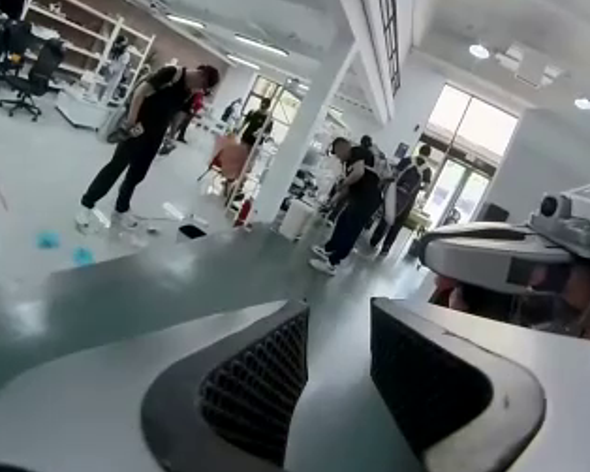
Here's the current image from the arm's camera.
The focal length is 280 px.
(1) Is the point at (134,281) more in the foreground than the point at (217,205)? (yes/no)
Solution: yes
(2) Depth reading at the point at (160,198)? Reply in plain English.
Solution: The range from the camera to the point at (160,198) is 11.0ft.
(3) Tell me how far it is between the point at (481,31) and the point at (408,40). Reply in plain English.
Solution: The straight-line distance between the point at (481,31) and the point at (408,40) is 6.6ft.
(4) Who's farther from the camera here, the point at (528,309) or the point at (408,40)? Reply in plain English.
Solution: Of the point at (528,309) and the point at (408,40), the one farther from the camera is the point at (408,40).
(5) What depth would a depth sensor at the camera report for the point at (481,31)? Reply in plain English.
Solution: Relative to the camera, the point at (481,31) sits at a depth of 16.1ft.
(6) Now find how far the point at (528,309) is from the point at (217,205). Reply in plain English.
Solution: A straight line from the point at (217,205) to the point at (528,309) would be 13.1ft long.
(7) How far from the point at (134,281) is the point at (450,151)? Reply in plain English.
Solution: The distance from the point at (450,151) to the point at (134,281) is 25.8ft.
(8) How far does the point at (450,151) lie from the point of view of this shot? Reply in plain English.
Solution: Measured from the camera, the point at (450,151) is 22.6ft away.
